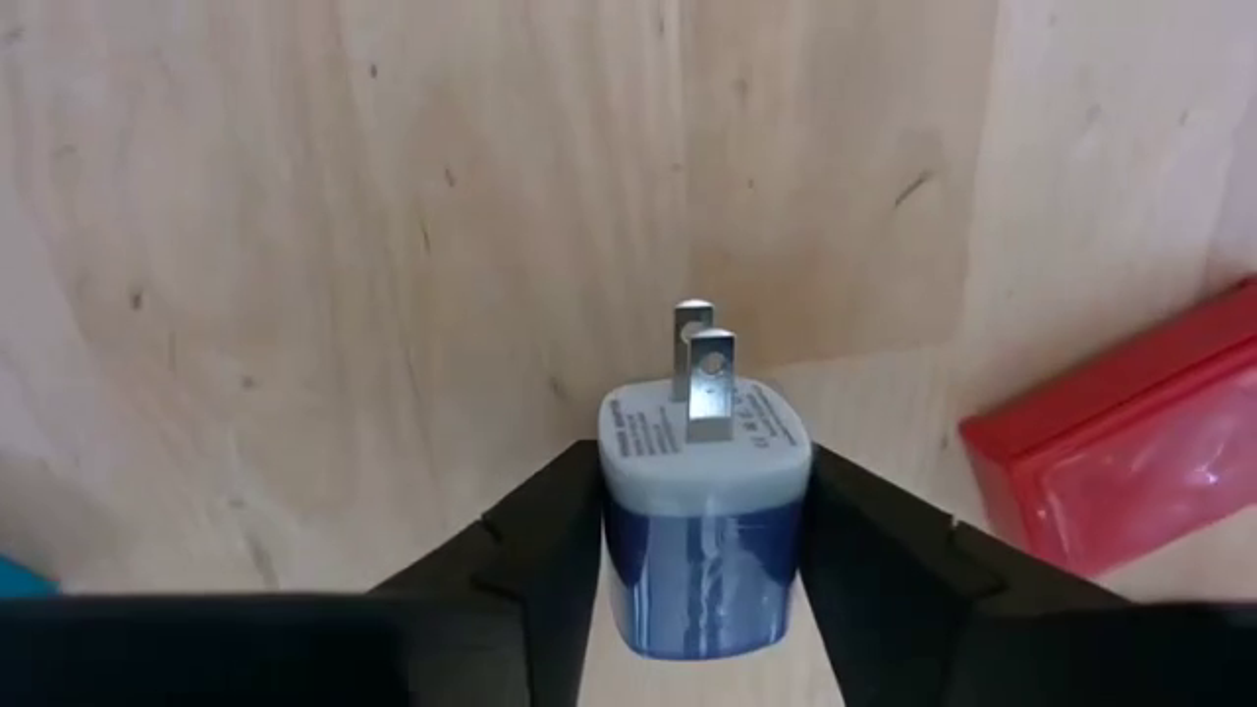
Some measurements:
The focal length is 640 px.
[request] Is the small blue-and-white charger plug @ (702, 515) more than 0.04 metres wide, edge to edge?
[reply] no
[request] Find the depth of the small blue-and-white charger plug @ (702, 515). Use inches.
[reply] about 3.4 inches
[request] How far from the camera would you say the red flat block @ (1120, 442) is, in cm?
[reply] about 10.7 centimetres
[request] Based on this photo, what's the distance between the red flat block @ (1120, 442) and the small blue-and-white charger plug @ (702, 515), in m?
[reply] about 0.077 metres
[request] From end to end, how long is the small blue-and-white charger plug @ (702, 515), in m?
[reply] about 0.053 metres
